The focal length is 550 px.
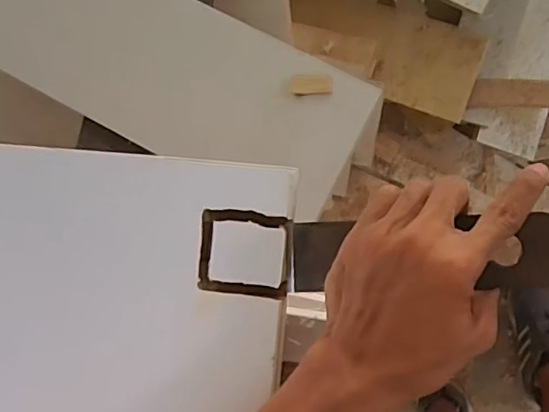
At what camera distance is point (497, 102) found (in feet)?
2.620

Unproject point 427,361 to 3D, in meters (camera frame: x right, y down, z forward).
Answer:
(0.083, 0.083, 0.295)

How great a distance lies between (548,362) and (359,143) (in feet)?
2.019

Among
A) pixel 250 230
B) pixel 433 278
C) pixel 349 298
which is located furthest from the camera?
pixel 250 230

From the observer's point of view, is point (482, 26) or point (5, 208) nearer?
point (482, 26)

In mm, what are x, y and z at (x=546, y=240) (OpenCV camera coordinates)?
(159, 21, 307)

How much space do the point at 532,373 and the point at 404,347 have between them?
3.024 feet

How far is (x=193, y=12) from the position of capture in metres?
0.677

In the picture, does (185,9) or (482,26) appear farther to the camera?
(482,26)

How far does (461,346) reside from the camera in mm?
298

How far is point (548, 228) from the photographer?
30.7 cm

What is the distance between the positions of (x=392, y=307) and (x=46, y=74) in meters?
0.548

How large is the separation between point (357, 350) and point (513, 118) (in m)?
0.666

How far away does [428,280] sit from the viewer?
0.289m

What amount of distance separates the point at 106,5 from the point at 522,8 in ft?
1.964

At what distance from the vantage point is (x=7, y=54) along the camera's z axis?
66.3 centimetres

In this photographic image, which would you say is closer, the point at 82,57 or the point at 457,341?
the point at 457,341

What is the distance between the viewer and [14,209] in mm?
937

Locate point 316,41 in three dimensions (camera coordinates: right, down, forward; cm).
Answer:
(6.6, -25.6, 84.3)

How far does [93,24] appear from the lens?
67.6cm

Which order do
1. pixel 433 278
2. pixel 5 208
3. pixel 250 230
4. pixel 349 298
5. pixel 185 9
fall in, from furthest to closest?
pixel 5 208 → pixel 185 9 → pixel 250 230 → pixel 349 298 → pixel 433 278

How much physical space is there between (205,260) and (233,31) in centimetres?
39.1

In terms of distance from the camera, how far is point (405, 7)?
0.863m
